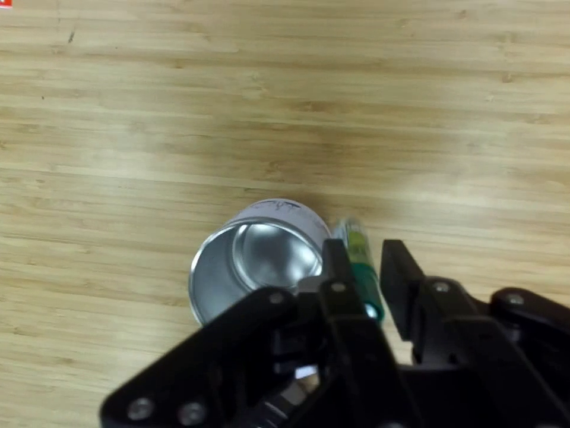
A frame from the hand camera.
I'd like to know which is nearer the camera: the point at (447,142) or the point at (517,350).
The point at (517,350).
How far into the scene is the point at (281,365), counting from the camera?
Approx. 12.1 cm.
The point at (507,311) — depth?
Approx. 11.7 cm.
Depth of the point at (113,346) minus depth of the point at (506,269)?
Approx. 5.8 cm.
Could you estimate how far the point at (329,22) is from the camera?
Approx. 31.0 cm.
Distance of the point at (507,311) relative to the point at (113,346)?
Approx. 34.8 cm.
